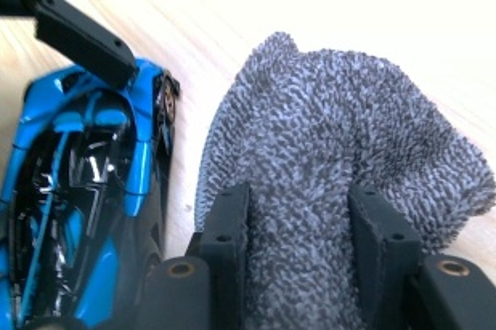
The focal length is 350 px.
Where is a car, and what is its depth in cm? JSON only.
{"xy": [69, 241], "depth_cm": 12.3}
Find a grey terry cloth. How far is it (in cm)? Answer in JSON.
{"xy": [328, 124], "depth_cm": 11.1}
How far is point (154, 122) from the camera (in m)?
0.156
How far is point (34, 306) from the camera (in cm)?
11.4
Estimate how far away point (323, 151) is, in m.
0.108
